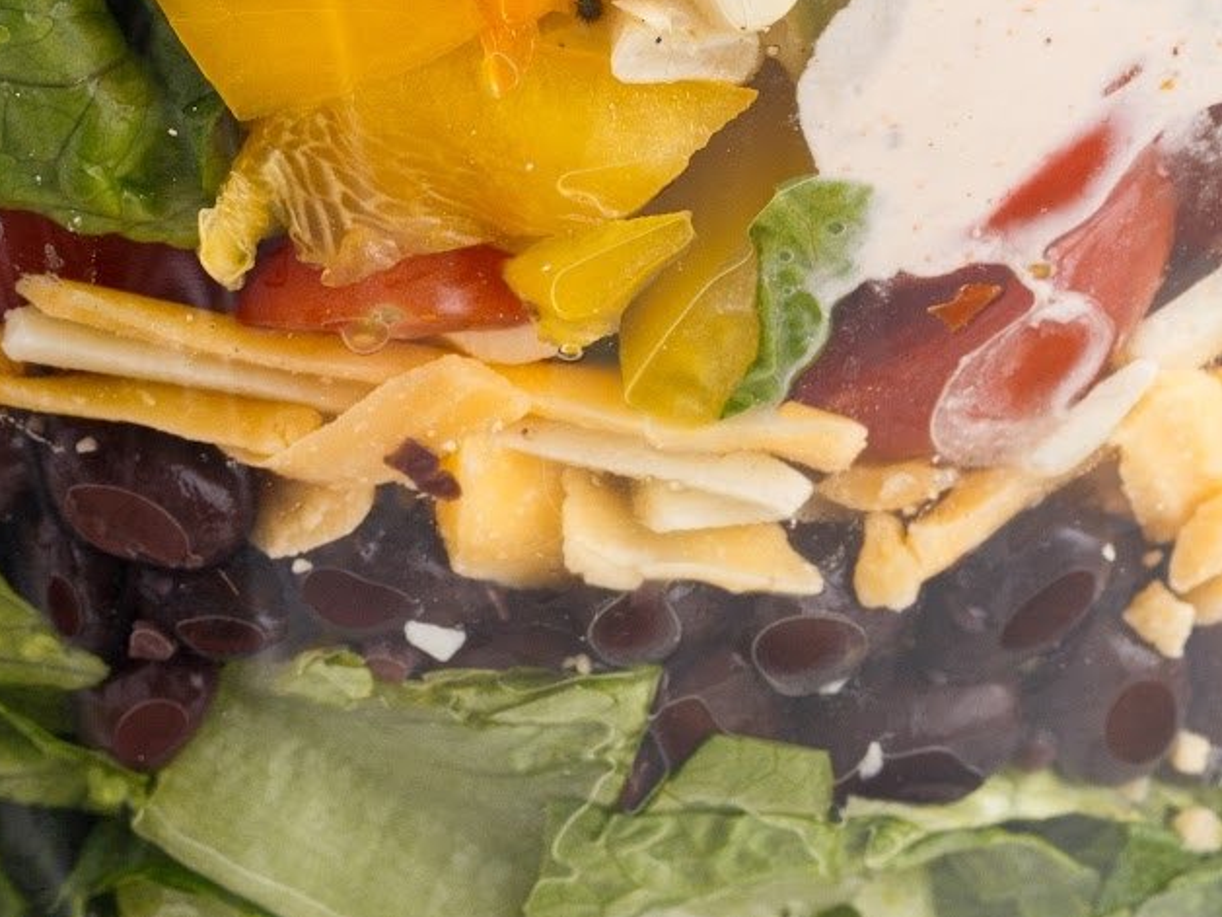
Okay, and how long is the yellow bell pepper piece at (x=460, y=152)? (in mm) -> close to 34 millimetres
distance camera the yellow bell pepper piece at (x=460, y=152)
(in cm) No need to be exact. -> Looks like 39 centimetres.
